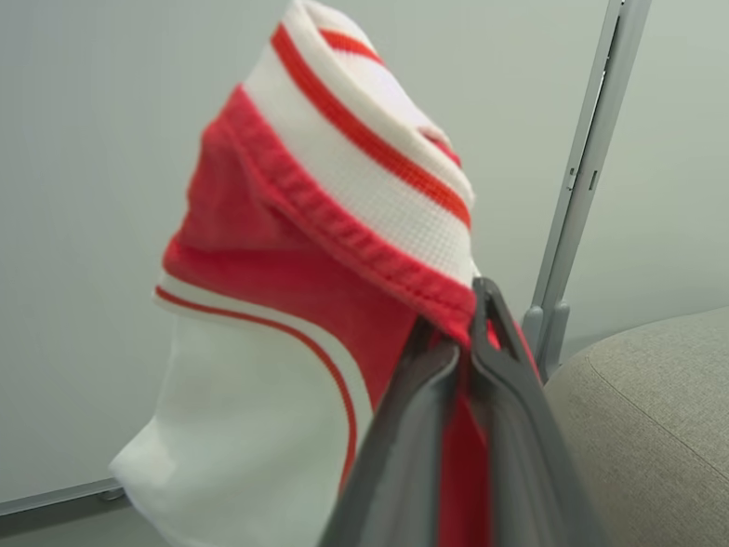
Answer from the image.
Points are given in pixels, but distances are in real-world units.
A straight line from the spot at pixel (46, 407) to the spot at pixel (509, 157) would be 64.9 cm long.
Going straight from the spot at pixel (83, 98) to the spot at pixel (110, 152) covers 5.1 cm.
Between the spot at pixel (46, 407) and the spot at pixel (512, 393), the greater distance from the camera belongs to the spot at pixel (46, 407).
